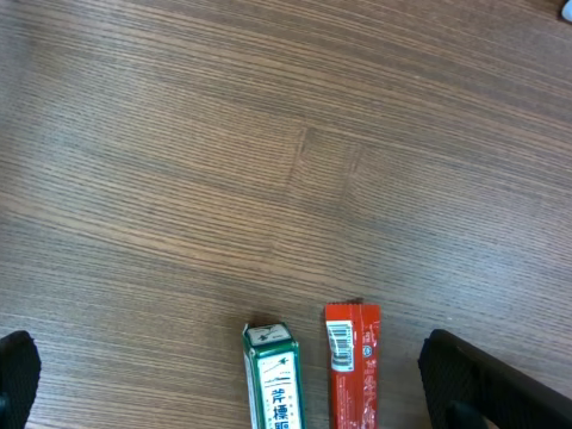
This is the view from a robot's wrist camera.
Question: Are the gripper and the green box at (272,349) aligned to within 5 cm? True or false?
Answer: false

Question: In order to align with the red pack at (352,317), should the arm translate left or right?
Answer: right

Question: Quick check: fingertips to the red pack at (352,317), along the approach axis, how far?
Answer: 12.3 cm

Question: Along the approach vector, what's the offset from the TCP to the green box at (272,349)?
Answer: 9.5 cm

